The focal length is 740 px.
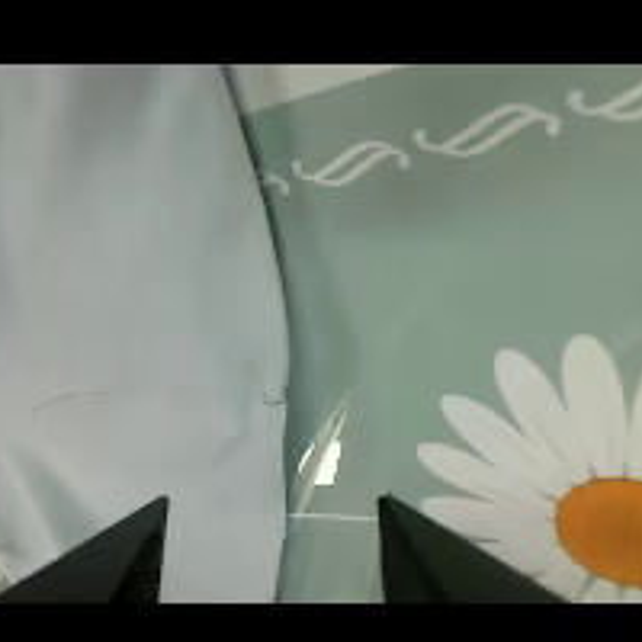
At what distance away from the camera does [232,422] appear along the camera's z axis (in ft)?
0.883

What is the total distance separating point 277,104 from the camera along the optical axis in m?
0.207

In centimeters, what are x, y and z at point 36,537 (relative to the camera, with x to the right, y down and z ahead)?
(-14.8, 11.3, 36.7)

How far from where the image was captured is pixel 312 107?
0.203 meters

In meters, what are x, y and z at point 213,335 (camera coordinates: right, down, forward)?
(-0.037, 0.005, 0.255)

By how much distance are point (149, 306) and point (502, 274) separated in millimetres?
126

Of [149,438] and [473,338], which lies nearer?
[473,338]

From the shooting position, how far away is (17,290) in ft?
0.951

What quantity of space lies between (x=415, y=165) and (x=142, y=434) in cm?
16.3

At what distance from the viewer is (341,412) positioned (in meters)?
0.245

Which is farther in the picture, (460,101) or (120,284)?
(120,284)

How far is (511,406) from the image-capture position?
0.712 feet

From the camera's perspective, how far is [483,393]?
21.9 cm

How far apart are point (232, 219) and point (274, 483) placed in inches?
4.04

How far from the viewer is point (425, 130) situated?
193mm

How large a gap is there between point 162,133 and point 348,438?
0.378 feet

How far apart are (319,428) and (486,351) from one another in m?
0.068

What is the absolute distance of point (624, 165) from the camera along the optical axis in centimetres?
17.8

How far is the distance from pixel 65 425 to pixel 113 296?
8.1cm

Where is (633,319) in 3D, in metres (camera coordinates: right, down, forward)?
(0.078, 0.000, 0.192)
